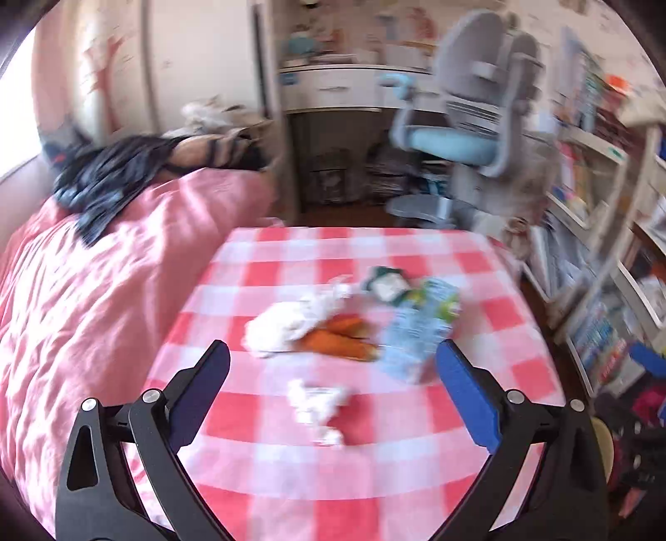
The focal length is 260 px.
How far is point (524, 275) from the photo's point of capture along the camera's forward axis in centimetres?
87.3

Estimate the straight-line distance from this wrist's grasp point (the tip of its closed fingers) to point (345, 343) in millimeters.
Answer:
136

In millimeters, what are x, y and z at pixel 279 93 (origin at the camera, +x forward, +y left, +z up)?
(831, 206, 705)

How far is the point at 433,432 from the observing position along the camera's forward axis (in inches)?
7.55

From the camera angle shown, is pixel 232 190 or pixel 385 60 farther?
pixel 385 60

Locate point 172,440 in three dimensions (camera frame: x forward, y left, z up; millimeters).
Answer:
(54, 49, -52)

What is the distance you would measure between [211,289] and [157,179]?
16.03 inches

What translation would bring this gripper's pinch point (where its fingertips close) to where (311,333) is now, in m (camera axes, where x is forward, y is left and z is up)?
(0.140, 0.020, -0.032)

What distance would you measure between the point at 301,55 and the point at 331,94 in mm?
256

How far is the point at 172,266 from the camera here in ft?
1.143

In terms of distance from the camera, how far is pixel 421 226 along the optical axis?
40.25 inches

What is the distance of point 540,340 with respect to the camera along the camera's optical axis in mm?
243

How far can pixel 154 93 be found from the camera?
0.766 metres

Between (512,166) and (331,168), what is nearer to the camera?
(512,166)

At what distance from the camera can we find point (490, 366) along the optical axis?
0.235 metres

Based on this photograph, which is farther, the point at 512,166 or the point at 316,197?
the point at 316,197

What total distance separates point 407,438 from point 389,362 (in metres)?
0.078

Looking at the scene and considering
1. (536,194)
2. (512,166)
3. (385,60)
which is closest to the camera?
(512,166)

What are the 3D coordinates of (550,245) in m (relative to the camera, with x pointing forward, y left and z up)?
(0.652, -0.771, 0.089)

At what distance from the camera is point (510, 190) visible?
2.344 ft

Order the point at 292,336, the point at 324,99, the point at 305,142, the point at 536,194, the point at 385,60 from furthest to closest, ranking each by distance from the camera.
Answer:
the point at 305,142, the point at 385,60, the point at 324,99, the point at 536,194, the point at 292,336

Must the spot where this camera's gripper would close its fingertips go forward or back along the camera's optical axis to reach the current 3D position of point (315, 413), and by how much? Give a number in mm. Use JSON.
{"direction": "forward", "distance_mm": 73}

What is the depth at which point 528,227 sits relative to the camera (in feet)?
2.424

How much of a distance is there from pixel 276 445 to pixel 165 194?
551mm

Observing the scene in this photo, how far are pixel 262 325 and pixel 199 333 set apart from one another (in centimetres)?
9.0

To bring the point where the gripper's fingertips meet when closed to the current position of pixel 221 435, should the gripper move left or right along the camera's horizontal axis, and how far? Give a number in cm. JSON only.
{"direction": "left", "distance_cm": 10.6}

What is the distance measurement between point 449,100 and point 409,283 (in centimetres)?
54.4
